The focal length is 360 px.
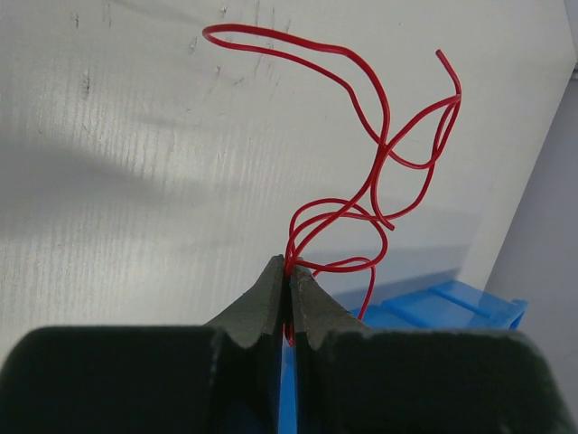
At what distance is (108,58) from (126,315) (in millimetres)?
118

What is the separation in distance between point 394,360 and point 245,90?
6.78 inches

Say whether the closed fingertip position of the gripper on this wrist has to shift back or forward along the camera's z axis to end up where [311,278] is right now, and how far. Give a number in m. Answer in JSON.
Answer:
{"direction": "back", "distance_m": 0.035}

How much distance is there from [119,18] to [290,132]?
0.349 ft

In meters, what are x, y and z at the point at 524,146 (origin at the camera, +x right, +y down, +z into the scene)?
(0.431, -0.142, 0.649)

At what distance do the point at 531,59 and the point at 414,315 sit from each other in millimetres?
405

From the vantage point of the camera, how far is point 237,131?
0.186m

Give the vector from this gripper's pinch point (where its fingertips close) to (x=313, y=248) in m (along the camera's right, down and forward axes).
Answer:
(0.019, 0.003, 0.125)

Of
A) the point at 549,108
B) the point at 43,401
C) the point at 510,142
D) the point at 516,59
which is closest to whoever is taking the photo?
the point at 43,401

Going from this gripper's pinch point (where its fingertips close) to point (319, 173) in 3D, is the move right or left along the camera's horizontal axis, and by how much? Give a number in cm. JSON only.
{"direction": "right", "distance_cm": 2.1}

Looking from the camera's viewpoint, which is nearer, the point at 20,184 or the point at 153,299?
the point at 20,184

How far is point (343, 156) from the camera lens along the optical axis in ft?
0.853

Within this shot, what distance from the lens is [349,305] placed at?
13.99 inches

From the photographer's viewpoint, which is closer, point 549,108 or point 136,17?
point 136,17

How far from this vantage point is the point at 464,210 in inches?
20.55

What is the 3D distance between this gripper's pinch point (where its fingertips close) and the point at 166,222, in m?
0.067

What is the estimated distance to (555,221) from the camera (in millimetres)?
809

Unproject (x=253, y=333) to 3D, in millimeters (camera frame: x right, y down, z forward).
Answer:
(-8, 22, 72)

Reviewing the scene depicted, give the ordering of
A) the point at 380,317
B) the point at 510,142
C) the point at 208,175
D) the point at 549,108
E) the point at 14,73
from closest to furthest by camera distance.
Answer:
the point at 14,73, the point at 208,175, the point at 380,317, the point at 510,142, the point at 549,108

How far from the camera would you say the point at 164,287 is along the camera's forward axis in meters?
0.188

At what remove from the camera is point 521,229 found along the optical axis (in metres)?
0.855

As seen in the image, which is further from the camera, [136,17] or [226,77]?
[226,77]

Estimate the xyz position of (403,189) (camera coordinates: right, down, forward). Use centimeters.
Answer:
(11.0, -3.3, 35.0)

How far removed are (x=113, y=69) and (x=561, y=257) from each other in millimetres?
973

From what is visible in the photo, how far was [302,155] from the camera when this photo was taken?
228 millimetres

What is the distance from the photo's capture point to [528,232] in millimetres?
845

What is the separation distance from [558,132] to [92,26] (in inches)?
38.09
